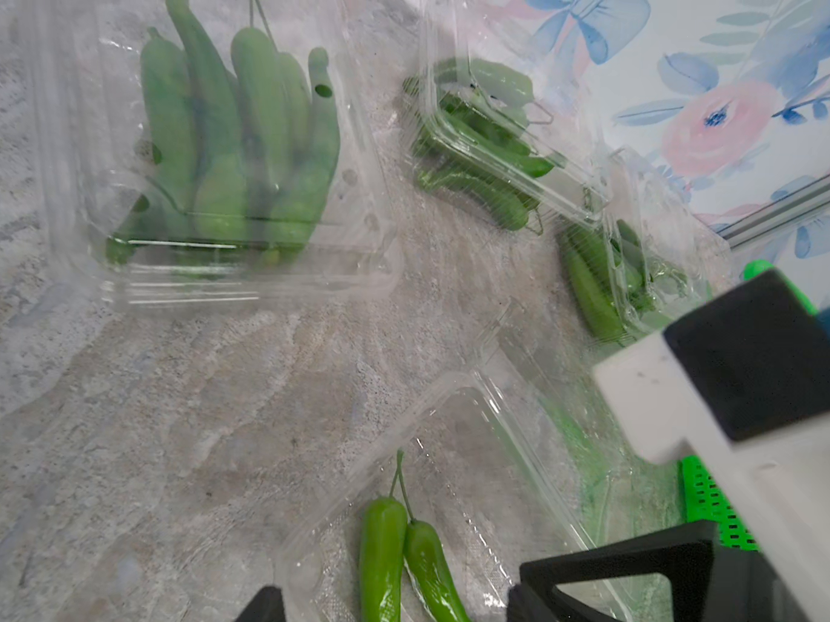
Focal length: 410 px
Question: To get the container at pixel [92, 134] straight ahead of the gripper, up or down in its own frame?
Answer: up

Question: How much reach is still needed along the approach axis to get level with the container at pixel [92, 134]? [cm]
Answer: about 15.8cm

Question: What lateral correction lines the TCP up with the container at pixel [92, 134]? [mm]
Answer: 145mm to the left

